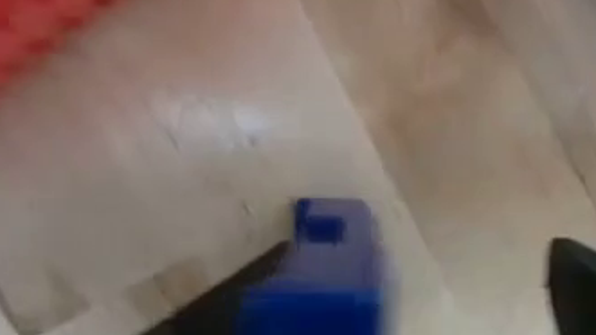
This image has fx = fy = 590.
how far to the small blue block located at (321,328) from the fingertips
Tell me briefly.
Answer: That's about 5 cm.
